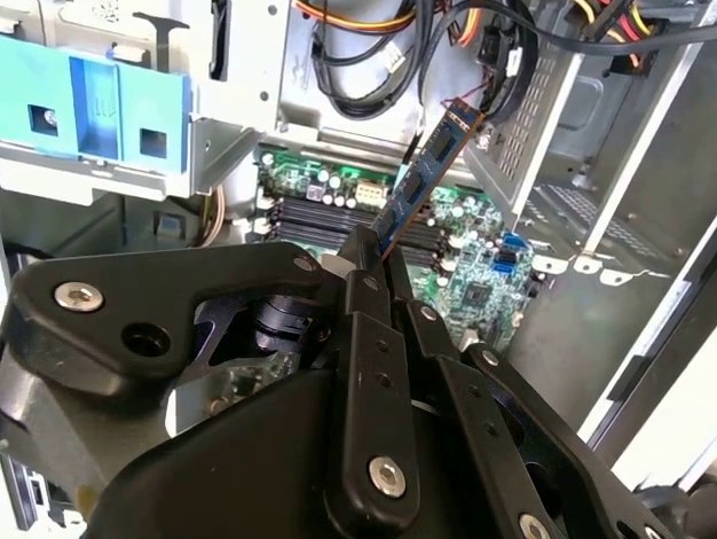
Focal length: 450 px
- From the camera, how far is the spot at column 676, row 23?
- 19.7cm
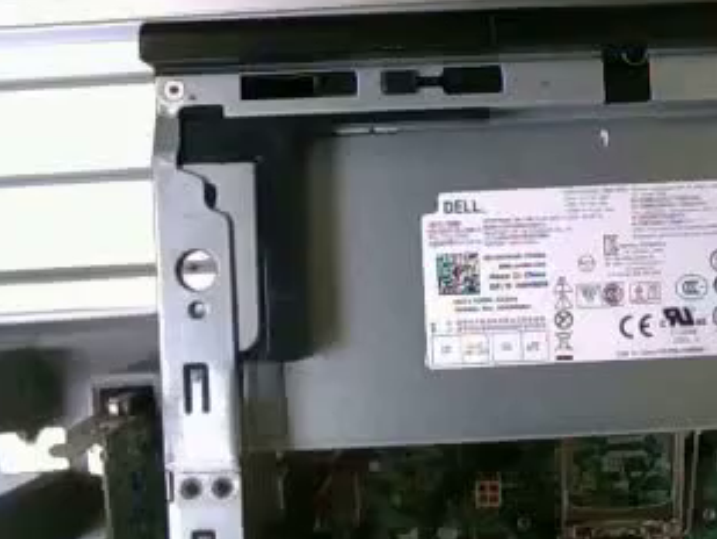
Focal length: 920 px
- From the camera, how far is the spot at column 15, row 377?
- 37.7cm
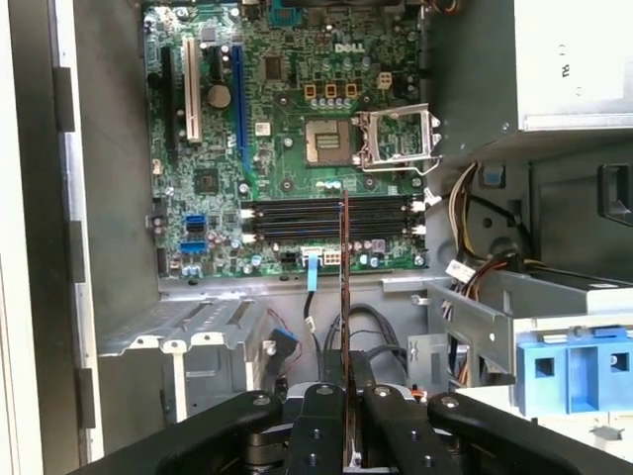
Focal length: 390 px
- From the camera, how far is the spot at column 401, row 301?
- 37.8cm
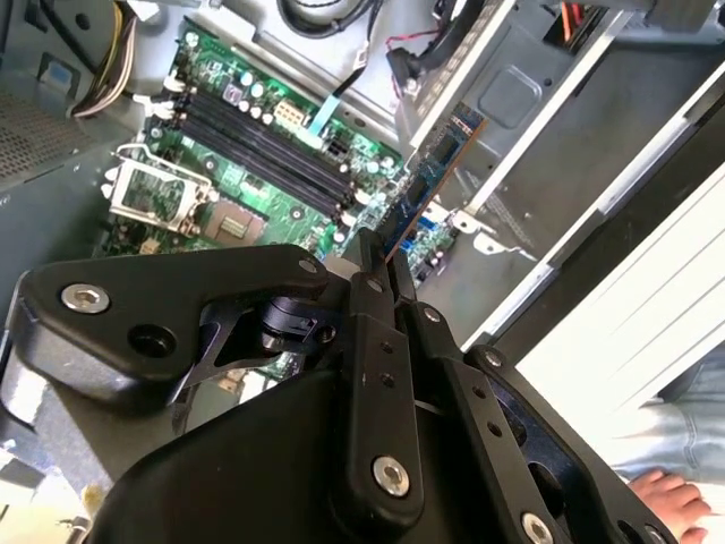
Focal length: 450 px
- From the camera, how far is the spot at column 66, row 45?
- 31.4cm
